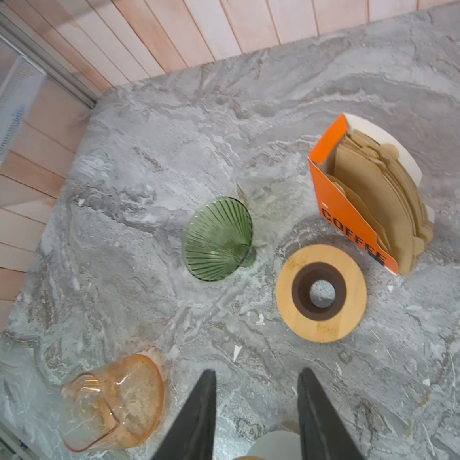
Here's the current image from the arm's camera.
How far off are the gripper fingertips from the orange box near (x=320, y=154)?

Around 20.1 cm.

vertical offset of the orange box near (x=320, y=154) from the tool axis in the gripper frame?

3.8 cm up.

